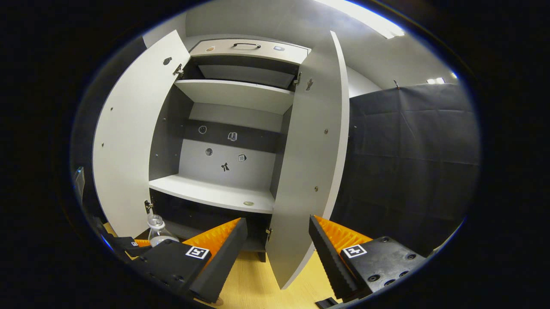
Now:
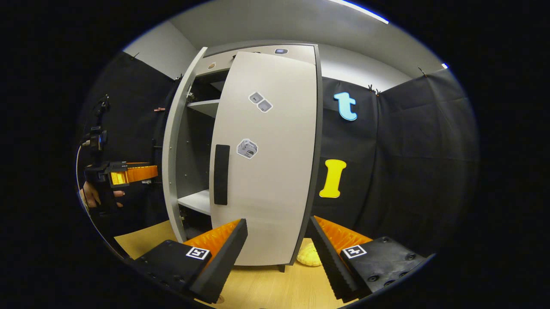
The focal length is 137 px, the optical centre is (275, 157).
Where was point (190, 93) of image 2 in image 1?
[181, 71]
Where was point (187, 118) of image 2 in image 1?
[169, 95]
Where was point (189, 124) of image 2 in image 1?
[170, 101]
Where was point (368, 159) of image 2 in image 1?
hidden
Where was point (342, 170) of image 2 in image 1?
hidden
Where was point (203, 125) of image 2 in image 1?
[179, 104]
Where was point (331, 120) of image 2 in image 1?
hidden
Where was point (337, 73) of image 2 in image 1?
hidden
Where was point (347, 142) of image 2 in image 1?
hidden
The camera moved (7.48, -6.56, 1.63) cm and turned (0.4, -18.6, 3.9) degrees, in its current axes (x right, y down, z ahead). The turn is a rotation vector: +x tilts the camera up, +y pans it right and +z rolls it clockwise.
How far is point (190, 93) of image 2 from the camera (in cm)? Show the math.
In image 1: (181, 71)
Lens distortion: too large to triangulate
Depth by eye: about 41.1 cm
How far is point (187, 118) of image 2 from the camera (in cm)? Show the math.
In image 1: (169, 95)
Lens distortion: too large to triangulate
Depth by eye: about 45.3 cm
